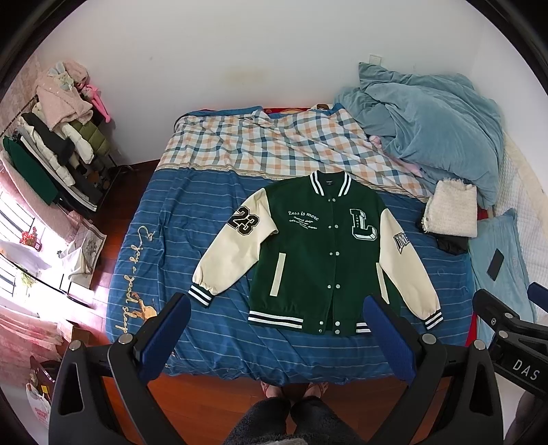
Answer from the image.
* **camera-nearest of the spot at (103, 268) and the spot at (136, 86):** spot at (136, 86)
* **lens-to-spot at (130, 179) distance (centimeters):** 163.0
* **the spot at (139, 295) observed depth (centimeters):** 66.1
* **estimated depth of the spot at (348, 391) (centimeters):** 84.6
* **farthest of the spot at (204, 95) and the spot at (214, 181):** spot at (204, 95)
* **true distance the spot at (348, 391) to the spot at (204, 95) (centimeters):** 197.6
